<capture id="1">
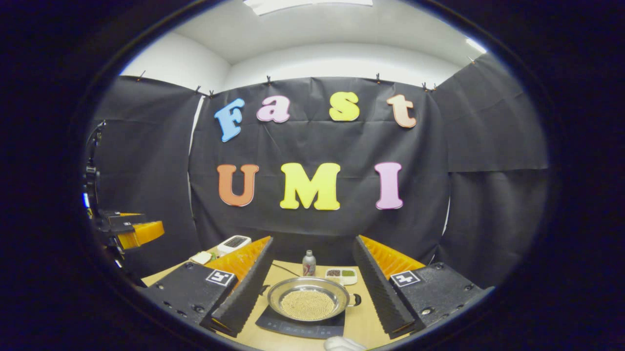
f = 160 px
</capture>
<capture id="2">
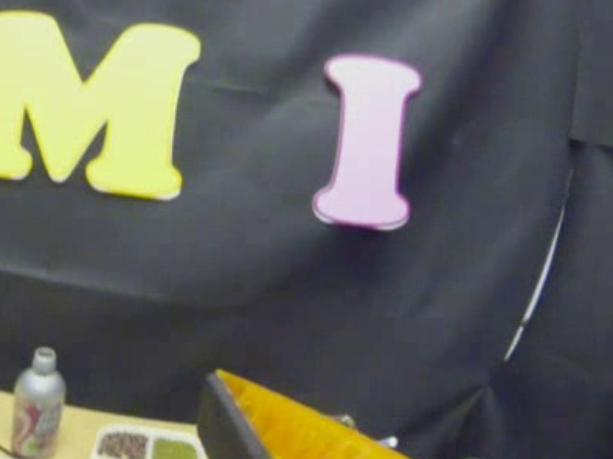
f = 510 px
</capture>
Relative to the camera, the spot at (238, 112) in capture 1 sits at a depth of 39.9 inches.
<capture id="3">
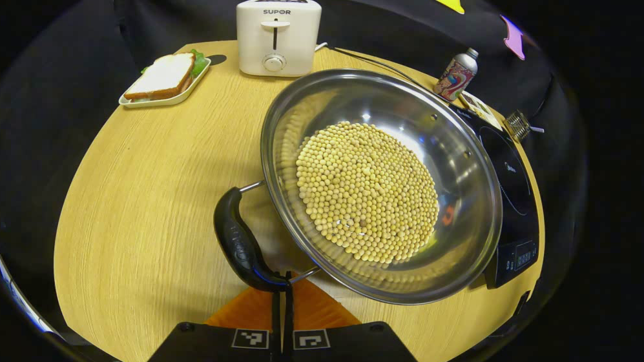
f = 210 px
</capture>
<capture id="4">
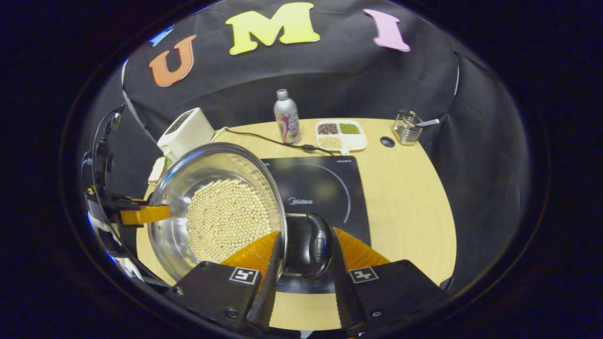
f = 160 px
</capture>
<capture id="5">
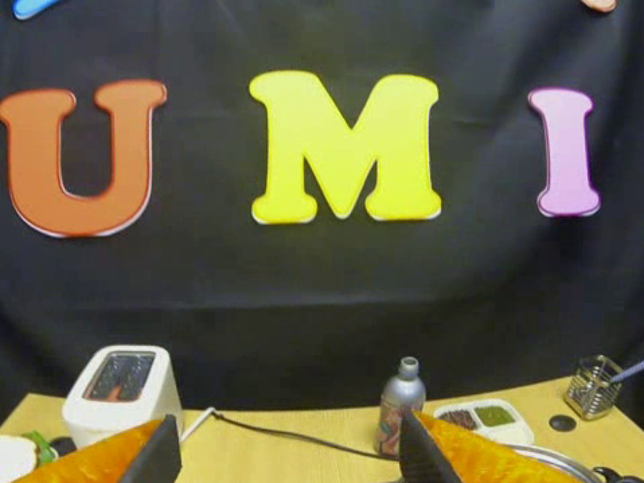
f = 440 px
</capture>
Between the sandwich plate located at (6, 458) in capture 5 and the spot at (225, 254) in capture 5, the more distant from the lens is the spot at (225, 254) in capture 5.
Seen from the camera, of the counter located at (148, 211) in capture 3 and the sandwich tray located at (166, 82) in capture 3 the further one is the sandwich tray.
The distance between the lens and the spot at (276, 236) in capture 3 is 7.1 inches.
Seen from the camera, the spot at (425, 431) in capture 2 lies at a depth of 37.6 inches.
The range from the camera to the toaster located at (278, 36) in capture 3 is 8.8 inches.
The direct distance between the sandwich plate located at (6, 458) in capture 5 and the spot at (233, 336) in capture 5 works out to 17.8 inches.
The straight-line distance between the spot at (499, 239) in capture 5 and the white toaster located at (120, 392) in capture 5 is 27.6 inches.
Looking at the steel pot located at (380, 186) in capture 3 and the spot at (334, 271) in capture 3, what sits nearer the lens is the spot at (334, 271) in capture 3.
